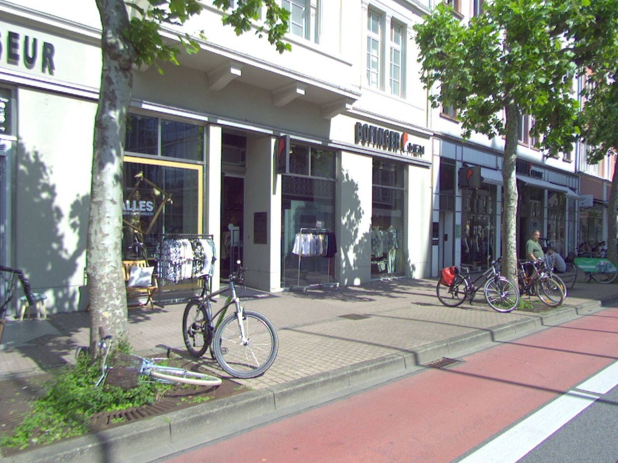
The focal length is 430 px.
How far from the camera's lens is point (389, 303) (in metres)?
9.41

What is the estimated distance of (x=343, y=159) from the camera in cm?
1256

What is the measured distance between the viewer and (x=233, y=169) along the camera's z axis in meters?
11.4

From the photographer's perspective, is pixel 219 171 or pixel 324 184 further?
pixel 324 184

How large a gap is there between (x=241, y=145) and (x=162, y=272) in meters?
4.51

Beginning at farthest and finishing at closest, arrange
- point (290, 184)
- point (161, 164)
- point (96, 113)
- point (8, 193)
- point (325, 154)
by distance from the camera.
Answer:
point (290, 184), point (325, 154), point (161, 164), point (8, 193), point (96, 113)

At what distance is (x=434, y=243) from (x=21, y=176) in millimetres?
12933

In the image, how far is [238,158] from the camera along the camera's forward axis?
1182 centimetres

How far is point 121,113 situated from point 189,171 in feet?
21.0

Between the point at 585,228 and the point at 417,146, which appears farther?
the point at 585,228

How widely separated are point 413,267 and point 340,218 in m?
3.94

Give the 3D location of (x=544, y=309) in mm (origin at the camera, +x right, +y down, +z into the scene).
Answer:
(4802, 1546, 8951)

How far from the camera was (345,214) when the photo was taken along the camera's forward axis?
12.6 meters

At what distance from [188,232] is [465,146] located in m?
12.0

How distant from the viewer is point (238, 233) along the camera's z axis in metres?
13.3

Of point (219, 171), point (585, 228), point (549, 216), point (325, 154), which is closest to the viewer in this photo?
point (219, 171)

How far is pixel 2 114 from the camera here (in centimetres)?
707

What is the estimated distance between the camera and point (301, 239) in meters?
10.9

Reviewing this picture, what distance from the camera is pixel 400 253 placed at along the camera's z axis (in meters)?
15.1

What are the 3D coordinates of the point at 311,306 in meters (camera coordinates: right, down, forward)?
(0.05, 1.49, 8.92)

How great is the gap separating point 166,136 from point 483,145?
1393 cm

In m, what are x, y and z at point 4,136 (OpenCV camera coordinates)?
(-5.27, -1.58, 7.31)
